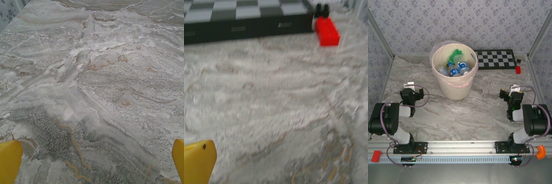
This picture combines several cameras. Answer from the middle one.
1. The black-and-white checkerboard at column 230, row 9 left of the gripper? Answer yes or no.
Yes
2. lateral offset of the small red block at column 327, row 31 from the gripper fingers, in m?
Should be 0.060 meters to the right.
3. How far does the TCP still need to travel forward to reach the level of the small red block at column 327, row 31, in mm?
That'd be 218 millimeters.
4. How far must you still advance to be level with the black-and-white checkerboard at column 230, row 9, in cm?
It's 23.9 centimeters.
